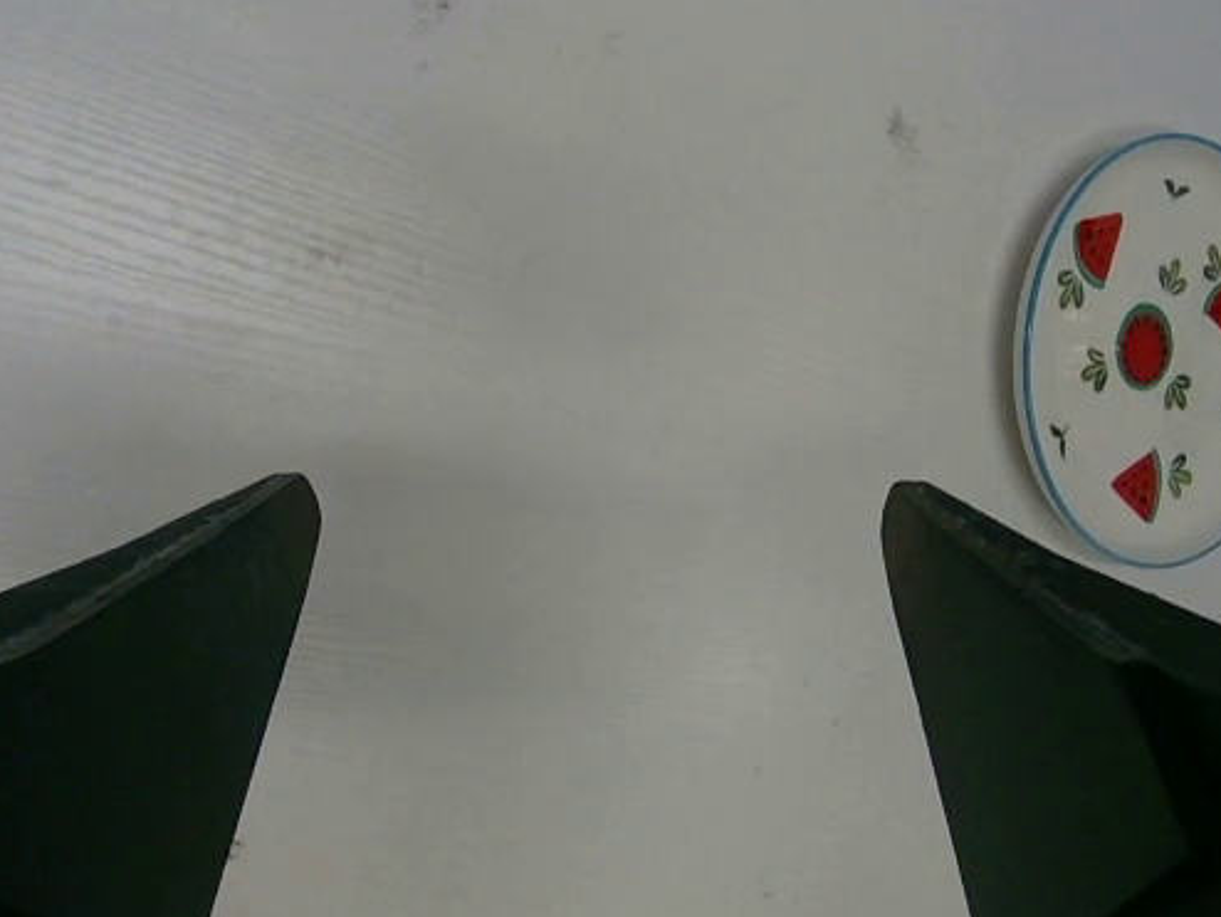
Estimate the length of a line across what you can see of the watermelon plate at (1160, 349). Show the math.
Physical size: about 20.4 cm
Edge pixels: (1152, 565), (1167, 135)
Apparent size = sqrt((1167 - 1152)^2 + (565 - 135)^2) = 430 px
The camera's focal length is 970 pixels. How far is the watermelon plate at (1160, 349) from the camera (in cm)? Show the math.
Depth = focal length * physical size / apparent size = 970 * 20.4 / 430 = 46.0 cm
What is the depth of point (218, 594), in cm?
11.6
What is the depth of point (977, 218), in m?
0.41
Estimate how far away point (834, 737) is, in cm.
39.6
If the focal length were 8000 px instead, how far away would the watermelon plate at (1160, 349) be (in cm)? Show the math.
Depth = focal length * physical size / apparent size = 8000 * 20.4 / 430 = 379.5 cm
